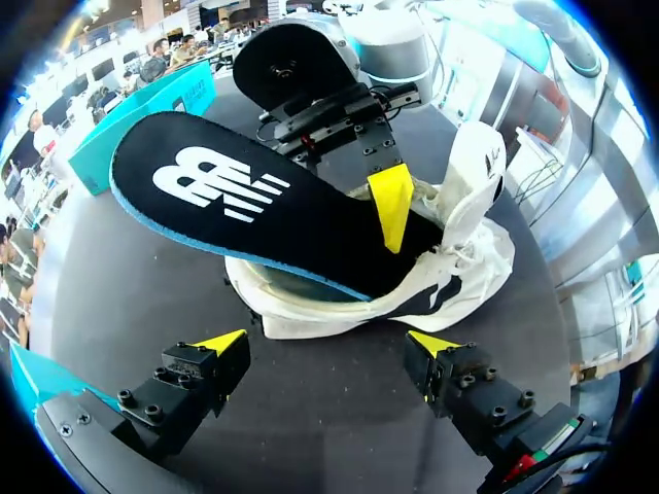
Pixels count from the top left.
Would you say pixel (211, 266) is behind pixel (312, 409), depth-wise, from the camera's view?
yes
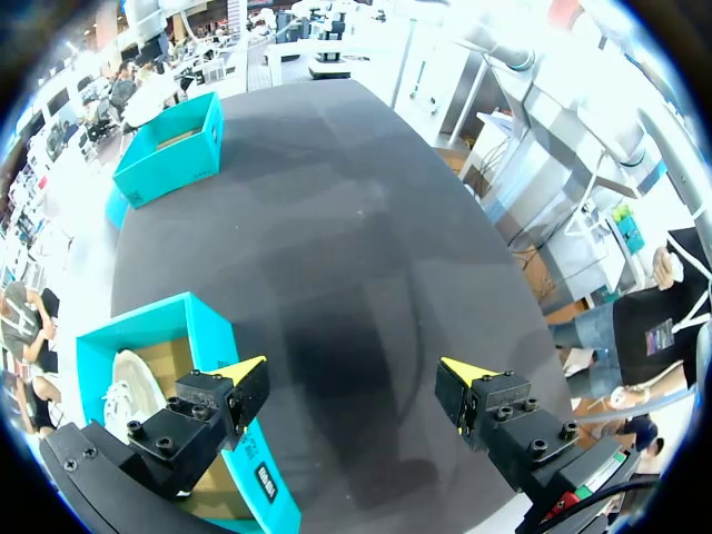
Would you say pixel (225, 320) is behind pixel (397, 119), depth-wise, from the camera's view?
no
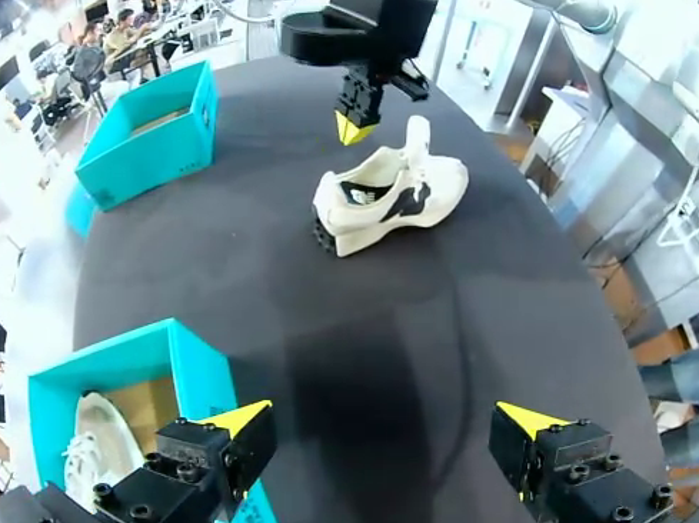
Would you say pixel (450, 250) is behind pixel (473, 80), depth-wise, from the camera's view?
no
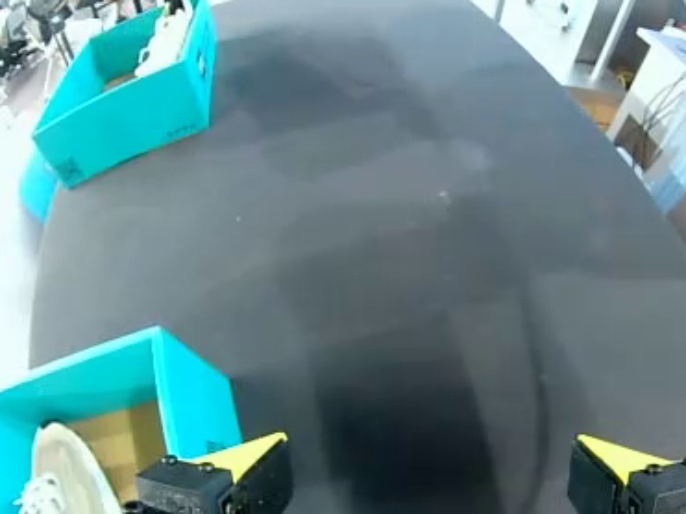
Would you say pixel (625, 154) is behind pixel (505, 385), depth-wise, from the camera's view?
yes
